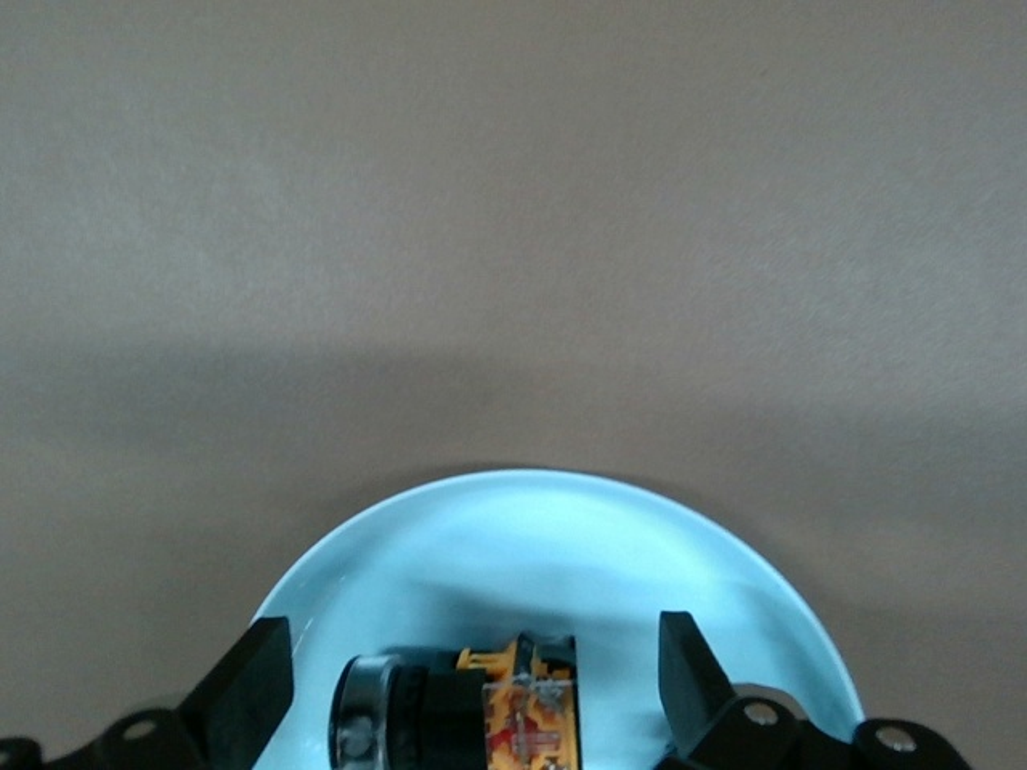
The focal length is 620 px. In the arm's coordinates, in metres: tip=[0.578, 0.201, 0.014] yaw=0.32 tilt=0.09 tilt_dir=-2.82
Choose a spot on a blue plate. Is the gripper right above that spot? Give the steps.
Blue plate: pixel (472, 560)
Going straight down, the gripper lands at: (491, 593)
Gap right in the picture: about -0.005 m
Gap up in the picture: about 0.010 m
Picture right, in the arm's axes = (cos(yaw), sin(yaw)) = (cos(0.32), sin(0.32)) = (0.949, 0.315)
Picture up, in the arm's axes = (-sin(yaw), cos(yaw)) = (-0.315, 0.949)
Move = gap right * picture right + gap up * picture up = -0.005 * (0.949, 0.315) + 0.010 * (-0.315, 0.949) = (-0.008, 0.008) m
Target = tip + move = (0.578, 0.201) + (-0.008, 0.008) = (0.570, 0.209) m
Length of the move = sqrt((-0.008)^2 + 0.008^2) = 0.011 m
Lined up (within 0.02 m)? 0.011 < 0.02, so yes
